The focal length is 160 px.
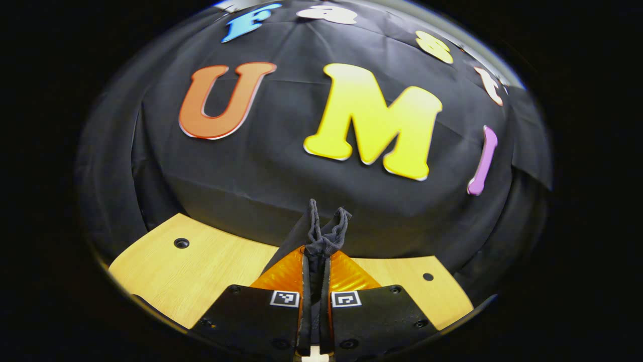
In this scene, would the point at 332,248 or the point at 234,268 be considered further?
the point at 234,268

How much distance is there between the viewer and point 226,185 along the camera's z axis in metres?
0.44

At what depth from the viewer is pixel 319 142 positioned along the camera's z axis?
1.361ft

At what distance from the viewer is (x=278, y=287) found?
70 mm

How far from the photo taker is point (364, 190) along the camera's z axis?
0.44 meters

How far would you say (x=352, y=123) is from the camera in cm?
40.6

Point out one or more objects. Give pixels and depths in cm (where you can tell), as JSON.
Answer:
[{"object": "pale wooden worktop", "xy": [211, 266], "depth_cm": 34.6}, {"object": "dark jeans", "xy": [321, 234]}]

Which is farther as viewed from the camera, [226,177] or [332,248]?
[226,177]

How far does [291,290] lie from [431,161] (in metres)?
0.54

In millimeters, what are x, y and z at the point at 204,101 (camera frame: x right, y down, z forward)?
(-373, -299, 349)

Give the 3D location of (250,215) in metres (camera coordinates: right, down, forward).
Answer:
(-0.227, 0.119, 0.477)

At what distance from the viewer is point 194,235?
17.02 inches

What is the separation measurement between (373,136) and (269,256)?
560 mm

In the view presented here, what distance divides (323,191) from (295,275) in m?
0.37

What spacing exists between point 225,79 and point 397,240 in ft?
2.83

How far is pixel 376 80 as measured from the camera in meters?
0.37

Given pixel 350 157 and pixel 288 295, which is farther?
pixel 350 157

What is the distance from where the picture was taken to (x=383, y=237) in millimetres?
491
